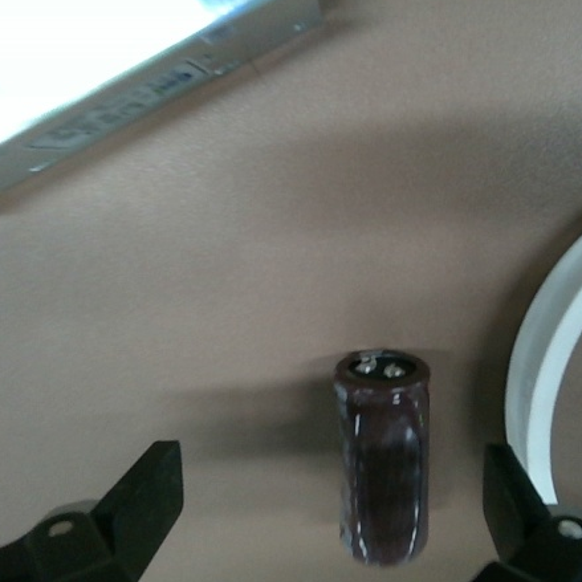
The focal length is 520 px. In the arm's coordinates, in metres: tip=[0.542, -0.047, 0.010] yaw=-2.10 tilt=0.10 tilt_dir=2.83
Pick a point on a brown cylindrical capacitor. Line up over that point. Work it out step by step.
Brown cylindrical capacitor: at (383, 455)
Where the gripper would land: (334, 445)
Gap right in the image: about 0.015 m
Gap up in the image: about 0.011 m
Image right, in the arm's axes = (cos(yaw), sin(yaw)) = (cos(-2.10), sin(-2.10)) = (-0.505, -0.863)
Image up, in the arm's axes = (-sin(yaw), cos(yaw)) = (0.863, -0.505)
Move = gap right * image right + gap up * image up = 0.015 * (-0.505, -0.863) + 0.011 * (0.863, -0.505) = (0.002, -0.018) m
New position = tip + move = (0.542, -0.047) + (0.002, -0.018) = (0.544, -0.065) m
Distance to move = sqrt(0.002^2 + (-0.018)^2) = 0.018 m
Lined up already (within 0.02 m)? 0.018 < 0.02, so yes
